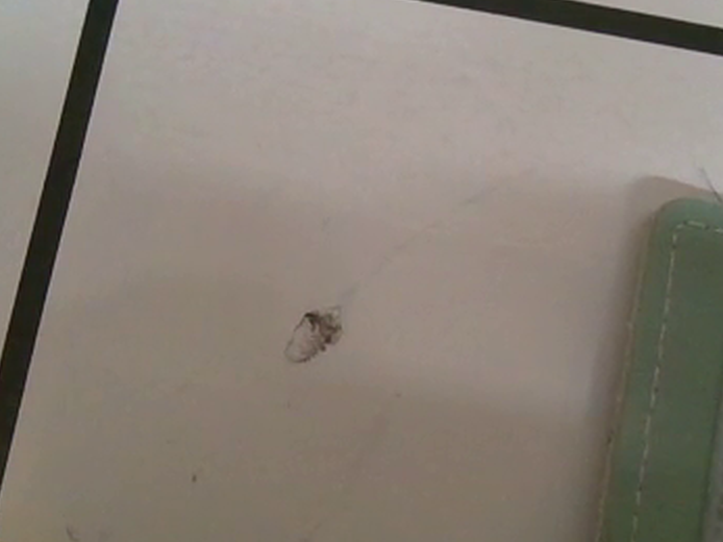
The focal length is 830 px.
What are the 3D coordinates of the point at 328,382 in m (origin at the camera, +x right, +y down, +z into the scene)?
(-0.004, 0.014, 0.105)

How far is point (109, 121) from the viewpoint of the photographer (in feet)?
0.367

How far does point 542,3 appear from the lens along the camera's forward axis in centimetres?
11.1

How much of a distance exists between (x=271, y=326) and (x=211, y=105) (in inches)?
1.20

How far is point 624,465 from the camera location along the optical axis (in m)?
0.101

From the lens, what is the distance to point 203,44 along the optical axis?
113mm

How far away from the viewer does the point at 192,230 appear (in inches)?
4.29

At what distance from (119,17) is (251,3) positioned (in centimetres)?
1.8

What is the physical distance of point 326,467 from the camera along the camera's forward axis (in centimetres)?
10.4

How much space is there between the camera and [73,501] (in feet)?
0.344

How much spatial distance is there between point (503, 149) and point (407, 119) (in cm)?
1.3

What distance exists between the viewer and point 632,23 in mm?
110

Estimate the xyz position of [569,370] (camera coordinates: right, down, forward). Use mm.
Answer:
(27, 13, 104)

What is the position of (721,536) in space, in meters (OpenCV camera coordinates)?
(0.045, 0.033, 0.099)

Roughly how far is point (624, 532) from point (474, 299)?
35mm

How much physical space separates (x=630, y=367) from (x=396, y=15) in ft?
0.183

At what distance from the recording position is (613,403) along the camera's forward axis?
103 mm

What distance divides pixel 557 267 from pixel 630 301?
0.010 meters
